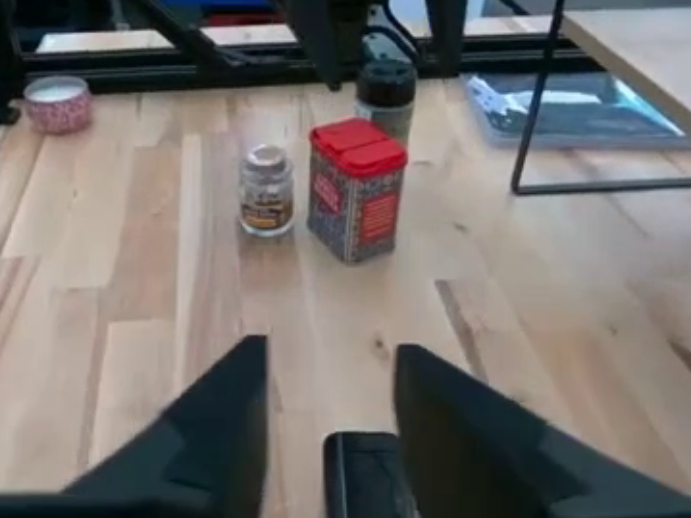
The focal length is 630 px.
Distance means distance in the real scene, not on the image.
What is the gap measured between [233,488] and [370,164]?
355 millimetres

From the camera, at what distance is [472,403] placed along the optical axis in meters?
0.082

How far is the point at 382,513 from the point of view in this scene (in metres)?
0.224

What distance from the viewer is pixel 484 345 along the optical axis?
0.402 meters

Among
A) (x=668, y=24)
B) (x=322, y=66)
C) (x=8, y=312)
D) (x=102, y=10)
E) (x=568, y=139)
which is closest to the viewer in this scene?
(x=322, y=66)

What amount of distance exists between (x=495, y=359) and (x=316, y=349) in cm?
11.0

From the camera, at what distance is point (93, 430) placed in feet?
1.084

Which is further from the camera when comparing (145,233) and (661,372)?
(145,233)

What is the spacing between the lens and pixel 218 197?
1.674 ft

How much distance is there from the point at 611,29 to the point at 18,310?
1.423 feet

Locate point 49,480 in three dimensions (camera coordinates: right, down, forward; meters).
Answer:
(-0.153, 0.114, 0.305)

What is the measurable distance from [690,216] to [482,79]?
0.261m

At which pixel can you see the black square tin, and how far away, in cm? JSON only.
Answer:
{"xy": [374, 501], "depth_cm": 22.7}

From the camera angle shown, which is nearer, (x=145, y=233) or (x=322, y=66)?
(x=322, y=66)

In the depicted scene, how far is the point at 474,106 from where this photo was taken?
649 millimetres

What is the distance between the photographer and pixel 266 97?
65.7 cm

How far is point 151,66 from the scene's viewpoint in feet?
2.248

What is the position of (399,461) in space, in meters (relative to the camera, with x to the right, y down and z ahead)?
(0.020, 0.077, 0.241)
